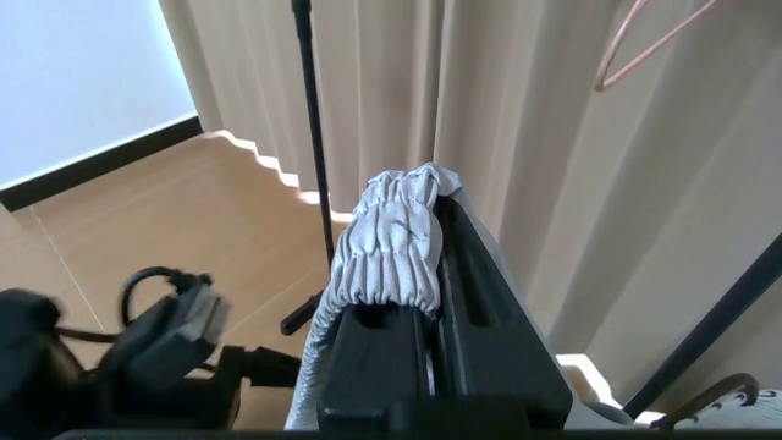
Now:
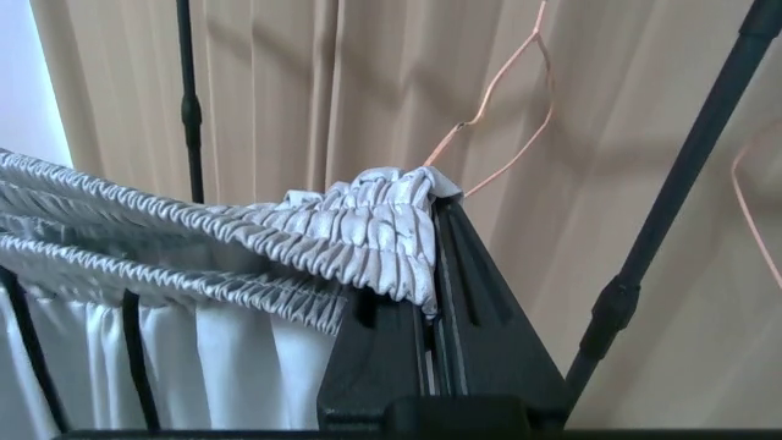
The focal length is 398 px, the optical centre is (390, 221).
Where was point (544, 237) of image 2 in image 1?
[717, 115]
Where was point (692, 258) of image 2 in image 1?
out of view
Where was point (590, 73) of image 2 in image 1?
out of view
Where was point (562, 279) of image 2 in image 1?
[734, 165]
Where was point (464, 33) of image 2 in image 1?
out of view
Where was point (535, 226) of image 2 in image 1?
[707, 102]
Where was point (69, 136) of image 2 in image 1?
[183, 47]
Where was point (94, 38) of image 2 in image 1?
out of view
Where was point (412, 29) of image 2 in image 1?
out of view
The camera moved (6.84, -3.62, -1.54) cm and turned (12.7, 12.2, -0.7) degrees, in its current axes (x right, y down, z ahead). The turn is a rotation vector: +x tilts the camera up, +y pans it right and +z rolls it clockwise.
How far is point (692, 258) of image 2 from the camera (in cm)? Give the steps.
In image 1: out of view, so can't triangulate
Depth ≈ 56.6 cm
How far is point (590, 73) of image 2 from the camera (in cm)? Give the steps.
In image 1: out of view, so can't triangulate
Depth ≈ 53.0 cm
